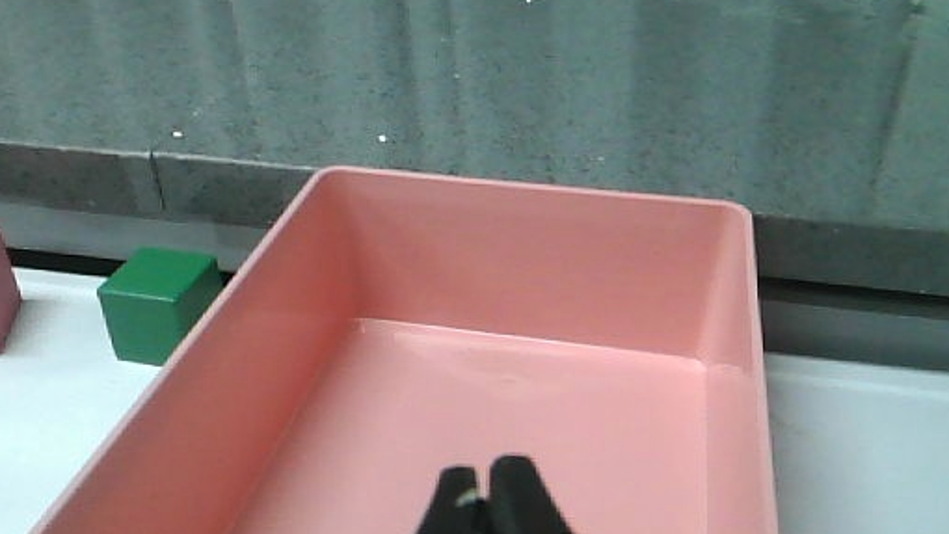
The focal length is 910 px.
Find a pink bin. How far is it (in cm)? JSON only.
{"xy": [417, 322], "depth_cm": 56.1}
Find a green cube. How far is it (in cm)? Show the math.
Location: (157, 294)
Edges: (114, 346), (189, 251)
Apparent span = √((189 − 114)² + (346 − 251)²) = 121 px
True span ≈ 6.8 cm
Distance = focal length × true span / apparent span = 910 × 6.8 / 121 = 51.1 cm
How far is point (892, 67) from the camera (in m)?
0.694
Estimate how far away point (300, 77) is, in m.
0.653
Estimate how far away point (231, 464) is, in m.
0.424
